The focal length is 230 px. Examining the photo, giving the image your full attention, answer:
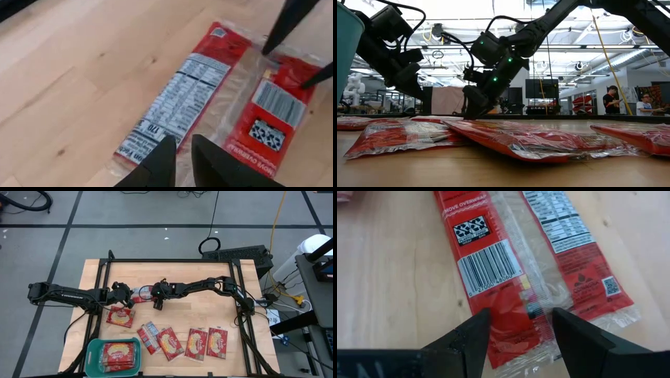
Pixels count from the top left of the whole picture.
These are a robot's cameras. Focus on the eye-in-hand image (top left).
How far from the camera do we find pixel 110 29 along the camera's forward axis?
0.248 meters

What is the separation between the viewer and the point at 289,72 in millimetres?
207

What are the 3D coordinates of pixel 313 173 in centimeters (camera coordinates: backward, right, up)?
(-16.2, 10.5, -5.7)

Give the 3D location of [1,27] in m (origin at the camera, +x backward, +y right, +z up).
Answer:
(-0.256, -0.184, 0.074)

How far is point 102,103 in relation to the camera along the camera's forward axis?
19.9cm

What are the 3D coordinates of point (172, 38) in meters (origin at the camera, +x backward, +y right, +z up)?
(-0.237, 0.006, 0.055)

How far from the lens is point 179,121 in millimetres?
182

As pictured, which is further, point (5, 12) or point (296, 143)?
point (5, 12)

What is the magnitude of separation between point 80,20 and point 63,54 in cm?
5.1

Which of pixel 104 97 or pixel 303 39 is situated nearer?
pixel 104 97

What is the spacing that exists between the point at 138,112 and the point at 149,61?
2.16 inches

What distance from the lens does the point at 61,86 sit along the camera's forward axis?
8.27 inches

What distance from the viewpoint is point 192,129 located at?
0.179m

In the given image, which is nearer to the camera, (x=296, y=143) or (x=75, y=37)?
(x=296, y=143)

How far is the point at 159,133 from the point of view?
17.6cm

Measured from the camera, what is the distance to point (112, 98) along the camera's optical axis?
0.201 meters

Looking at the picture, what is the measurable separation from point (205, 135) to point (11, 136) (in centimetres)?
15.8

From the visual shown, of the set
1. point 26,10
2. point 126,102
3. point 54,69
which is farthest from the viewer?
point 26,10

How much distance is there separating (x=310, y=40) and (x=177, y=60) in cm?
13.1

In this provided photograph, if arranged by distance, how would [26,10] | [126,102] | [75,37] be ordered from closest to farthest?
[126,102]
[75,37]
[26,10]

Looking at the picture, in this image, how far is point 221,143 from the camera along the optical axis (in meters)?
0.174

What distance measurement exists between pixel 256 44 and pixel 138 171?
200 millimetres

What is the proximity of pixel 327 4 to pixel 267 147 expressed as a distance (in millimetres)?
188
